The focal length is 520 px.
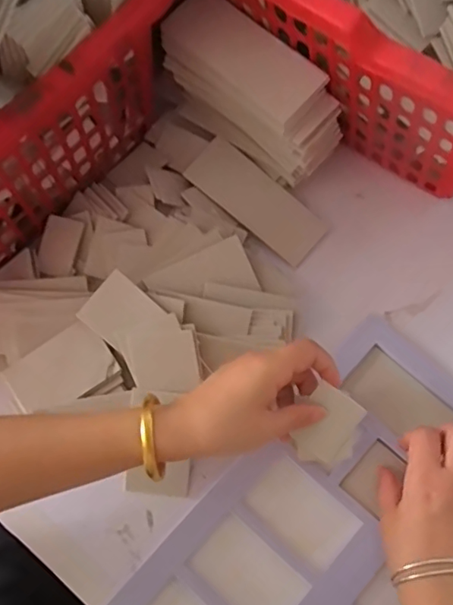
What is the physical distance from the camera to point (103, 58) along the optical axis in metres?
0.41

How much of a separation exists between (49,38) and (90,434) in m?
0.27

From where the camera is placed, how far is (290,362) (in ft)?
1.23

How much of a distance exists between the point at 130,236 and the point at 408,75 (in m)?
0.26

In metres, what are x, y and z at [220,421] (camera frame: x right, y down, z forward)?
(-0.004, 0.084, 0.359)

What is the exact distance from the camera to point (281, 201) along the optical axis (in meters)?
0.52

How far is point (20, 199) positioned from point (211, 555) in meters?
0.33

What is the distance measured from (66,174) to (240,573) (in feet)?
1.21

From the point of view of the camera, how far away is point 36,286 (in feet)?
1.56

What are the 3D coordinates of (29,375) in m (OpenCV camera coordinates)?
(-0.164, 0.064, 0.458)

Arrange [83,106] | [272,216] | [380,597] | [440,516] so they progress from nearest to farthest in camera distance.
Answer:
[440,516] < [380,597] < [83,106] < [272,216]

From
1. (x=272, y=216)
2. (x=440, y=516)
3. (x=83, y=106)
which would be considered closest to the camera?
(x=440, y=516)

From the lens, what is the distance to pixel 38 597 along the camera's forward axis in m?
0.45

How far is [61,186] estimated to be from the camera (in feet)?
1.65

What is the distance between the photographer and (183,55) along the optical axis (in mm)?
499

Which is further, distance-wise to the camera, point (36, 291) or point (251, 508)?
point (36, 291)

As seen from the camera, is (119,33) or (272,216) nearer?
(119,33)

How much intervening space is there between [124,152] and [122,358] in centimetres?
21.5

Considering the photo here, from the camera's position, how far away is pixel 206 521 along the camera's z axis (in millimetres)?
416

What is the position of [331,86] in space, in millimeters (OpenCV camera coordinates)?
(93, -183, 469)

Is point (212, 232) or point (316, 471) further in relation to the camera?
point (212, 232)

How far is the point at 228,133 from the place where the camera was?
528 millimetres

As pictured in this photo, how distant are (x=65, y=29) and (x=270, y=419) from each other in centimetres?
30.3
